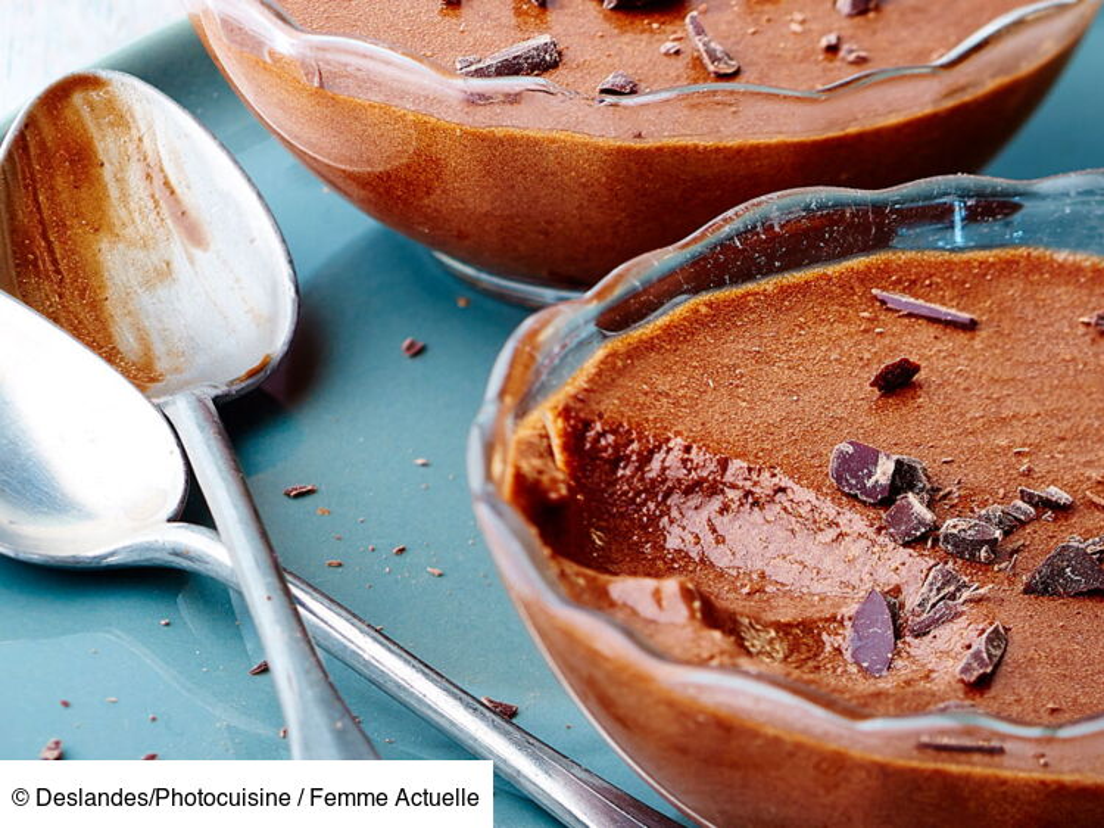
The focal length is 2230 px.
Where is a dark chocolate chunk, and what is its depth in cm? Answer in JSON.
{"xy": [925, 310], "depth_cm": 30.5}
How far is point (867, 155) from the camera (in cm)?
32.8
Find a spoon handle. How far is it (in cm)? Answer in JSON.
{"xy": [434, 700], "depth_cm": 28.7}
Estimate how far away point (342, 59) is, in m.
0.322
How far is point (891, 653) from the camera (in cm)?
26.5
